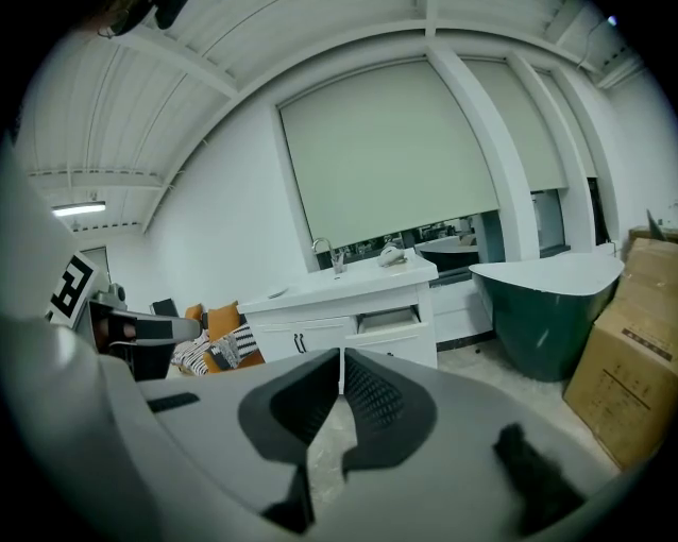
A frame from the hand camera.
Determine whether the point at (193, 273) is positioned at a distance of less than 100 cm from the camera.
No.
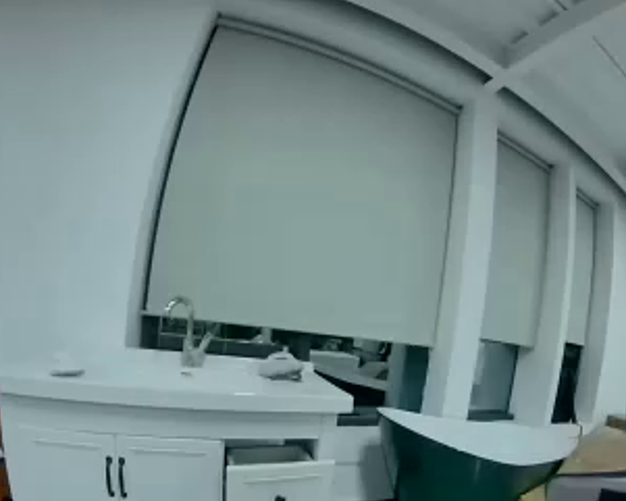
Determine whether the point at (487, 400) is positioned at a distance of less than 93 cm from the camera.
No.
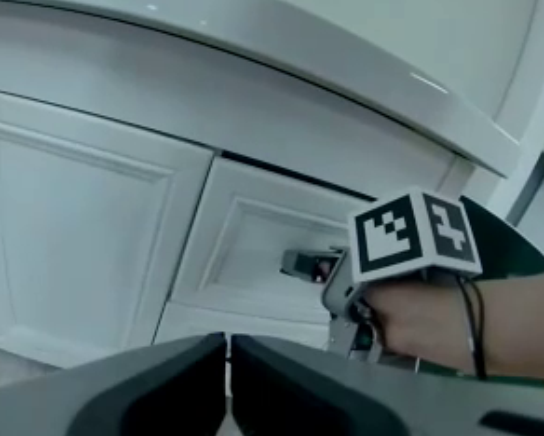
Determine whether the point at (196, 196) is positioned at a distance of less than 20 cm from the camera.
No.
